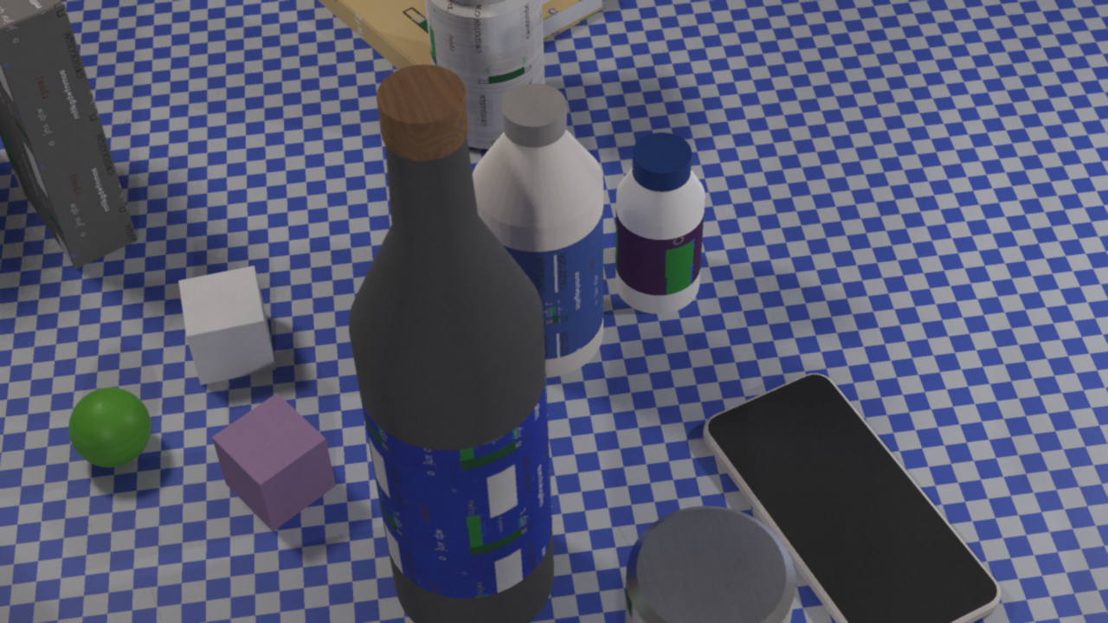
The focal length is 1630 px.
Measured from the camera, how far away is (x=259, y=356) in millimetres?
851

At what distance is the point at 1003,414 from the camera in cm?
83.2

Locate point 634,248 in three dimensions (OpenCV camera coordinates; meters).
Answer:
(0.042, -0.033, 0.851)

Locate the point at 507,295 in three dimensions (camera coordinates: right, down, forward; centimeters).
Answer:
(-1.7, -0.6, 61.2)

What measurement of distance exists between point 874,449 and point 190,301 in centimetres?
35.6

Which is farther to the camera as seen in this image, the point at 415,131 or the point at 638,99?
the point at 638,99

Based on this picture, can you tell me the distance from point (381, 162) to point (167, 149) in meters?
0.13

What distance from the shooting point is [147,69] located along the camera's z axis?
1.03 meters

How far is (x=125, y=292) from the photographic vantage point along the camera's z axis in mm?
902

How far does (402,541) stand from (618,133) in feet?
1.17

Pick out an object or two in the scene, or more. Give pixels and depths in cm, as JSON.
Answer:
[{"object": "bottle", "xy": [659, 227], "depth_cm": 83.2}]

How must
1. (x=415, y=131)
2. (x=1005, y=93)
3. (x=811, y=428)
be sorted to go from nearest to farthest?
(x=415, y=131) → (x=811, y=428) → (x=1005, y=93)

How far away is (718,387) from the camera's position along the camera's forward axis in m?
0.85

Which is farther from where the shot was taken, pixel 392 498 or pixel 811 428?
pixel 811 428

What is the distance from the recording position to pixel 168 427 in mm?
839

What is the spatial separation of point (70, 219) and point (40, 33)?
0.12 m

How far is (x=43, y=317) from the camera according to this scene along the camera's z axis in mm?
891

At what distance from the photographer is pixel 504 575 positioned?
2.349 ft
